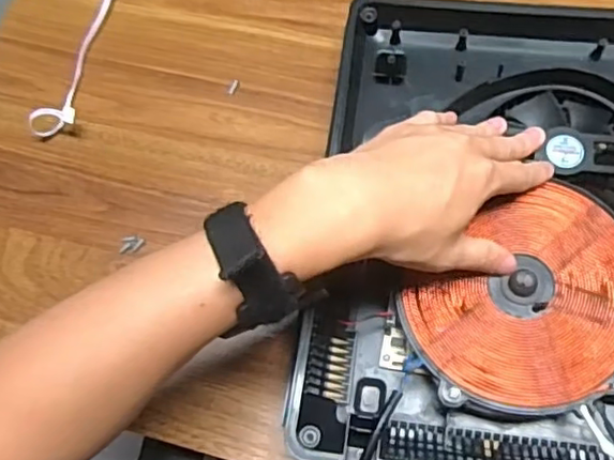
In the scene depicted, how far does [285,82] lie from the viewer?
54.5 centimetres

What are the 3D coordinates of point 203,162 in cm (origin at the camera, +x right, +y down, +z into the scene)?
(-8.1, -5.3, 52.4)

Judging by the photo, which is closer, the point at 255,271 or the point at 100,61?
the point at 255,271

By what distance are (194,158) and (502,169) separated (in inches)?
9.81

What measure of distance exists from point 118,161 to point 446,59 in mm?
266

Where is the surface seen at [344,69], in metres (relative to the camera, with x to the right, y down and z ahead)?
(0.029, -0.120, 0.498)

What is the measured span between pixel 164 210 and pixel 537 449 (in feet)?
1.045

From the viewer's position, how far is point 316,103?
0.536 m

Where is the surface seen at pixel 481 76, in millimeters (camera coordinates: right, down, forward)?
(130, -114, 488)

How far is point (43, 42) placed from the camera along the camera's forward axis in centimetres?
57.4

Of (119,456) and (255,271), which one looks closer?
(255,271)

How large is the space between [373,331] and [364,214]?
0.136 metres

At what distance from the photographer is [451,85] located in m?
0.495

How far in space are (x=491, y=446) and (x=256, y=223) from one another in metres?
0.219

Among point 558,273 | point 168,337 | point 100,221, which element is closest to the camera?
point 168,337

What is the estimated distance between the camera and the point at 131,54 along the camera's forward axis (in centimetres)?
56.6

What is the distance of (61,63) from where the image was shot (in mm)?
579

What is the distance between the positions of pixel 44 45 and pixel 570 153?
1.422ft

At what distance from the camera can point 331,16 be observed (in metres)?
0.565

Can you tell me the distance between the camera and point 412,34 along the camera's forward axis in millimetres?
517

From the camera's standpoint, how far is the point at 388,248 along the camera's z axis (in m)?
0.346

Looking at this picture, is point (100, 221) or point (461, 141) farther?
point (100, 221)

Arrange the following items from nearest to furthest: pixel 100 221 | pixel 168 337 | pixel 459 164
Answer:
1. pixel 168 337
2. pixel 459 164
3. pixel 100 221
